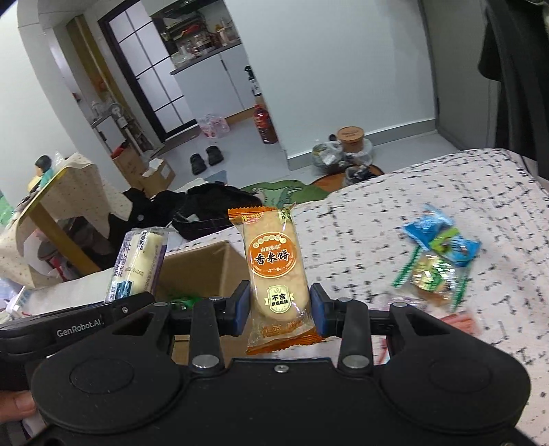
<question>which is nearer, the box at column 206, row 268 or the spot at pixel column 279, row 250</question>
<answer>The nearer one is the spot at pixel column 279, row 250.</answer>
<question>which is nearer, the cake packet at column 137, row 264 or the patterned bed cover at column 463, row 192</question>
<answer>The nearer one is the cake packet.</answer>
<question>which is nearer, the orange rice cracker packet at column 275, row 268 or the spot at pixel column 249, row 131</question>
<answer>The nearer one is the orange rice cracker packet at column 275, row 268.</answer>
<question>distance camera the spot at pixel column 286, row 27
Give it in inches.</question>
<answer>Estimated at 35.7 in.</answer>
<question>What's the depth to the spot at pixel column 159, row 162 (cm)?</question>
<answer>Around 176.7 cm.</answer>
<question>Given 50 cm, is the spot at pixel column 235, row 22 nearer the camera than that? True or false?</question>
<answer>False.</answer>
